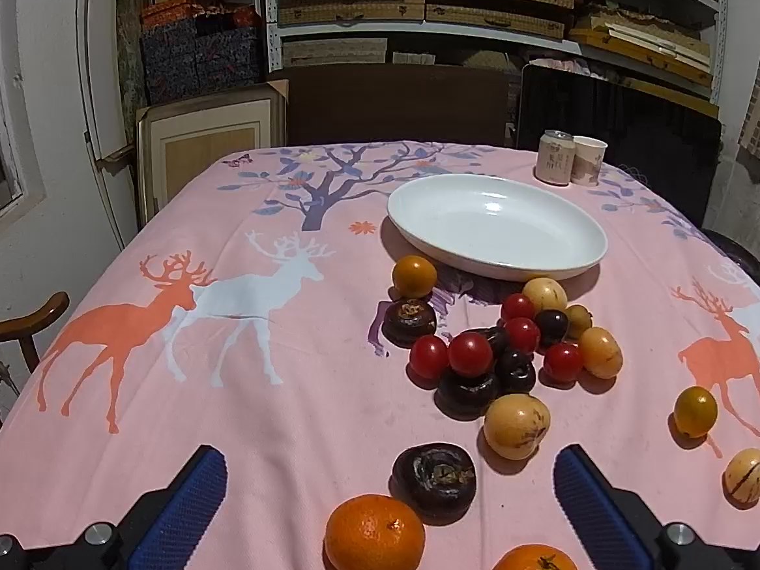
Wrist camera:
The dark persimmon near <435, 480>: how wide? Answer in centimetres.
Close to 4.3 centimetres.
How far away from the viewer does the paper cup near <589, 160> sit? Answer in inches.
Depth: 23.9 inches.
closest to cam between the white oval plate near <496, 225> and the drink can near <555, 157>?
The white oval plate.
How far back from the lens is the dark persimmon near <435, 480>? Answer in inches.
Depth: 8.1 inches.
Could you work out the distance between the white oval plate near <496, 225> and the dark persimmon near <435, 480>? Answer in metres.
Roughly 0.359 metres.
